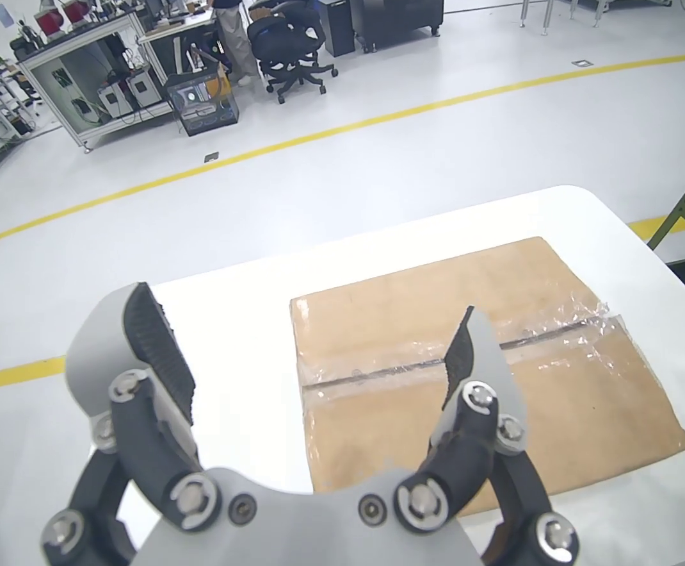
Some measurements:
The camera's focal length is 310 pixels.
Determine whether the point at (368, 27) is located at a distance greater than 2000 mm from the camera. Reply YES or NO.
YES
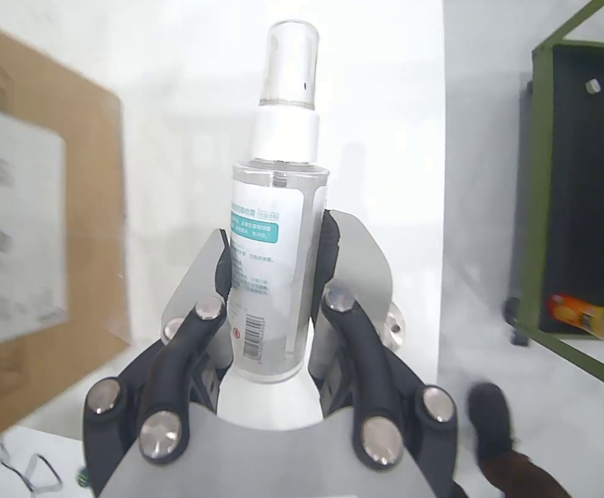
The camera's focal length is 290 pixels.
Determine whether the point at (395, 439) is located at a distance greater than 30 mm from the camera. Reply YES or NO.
YES
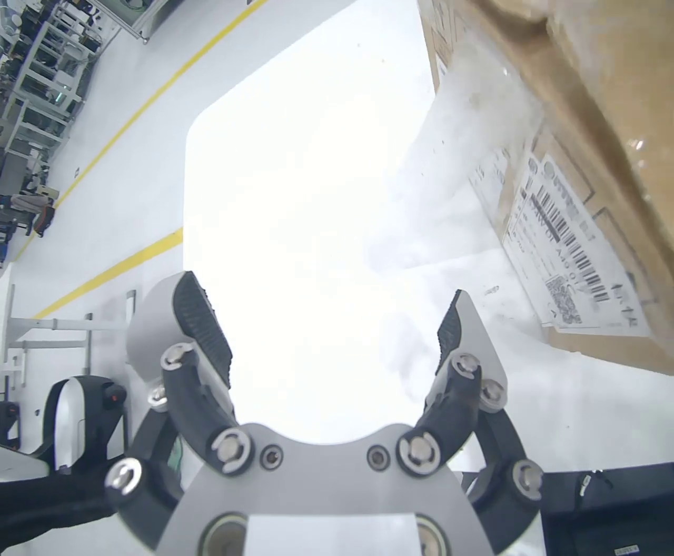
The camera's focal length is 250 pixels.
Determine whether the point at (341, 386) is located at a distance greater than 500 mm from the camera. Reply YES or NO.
NO
